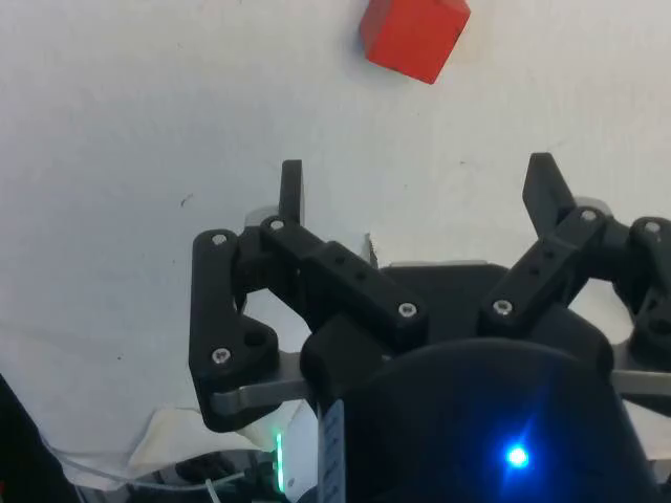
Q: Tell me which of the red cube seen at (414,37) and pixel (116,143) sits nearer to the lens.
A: red cube seen at (414,37)
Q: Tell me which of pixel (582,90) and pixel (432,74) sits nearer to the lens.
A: pixel (432,74)
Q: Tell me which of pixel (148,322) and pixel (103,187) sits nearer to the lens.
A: pixel (103,187)
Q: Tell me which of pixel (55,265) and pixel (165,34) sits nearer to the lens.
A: pixel (165,34)
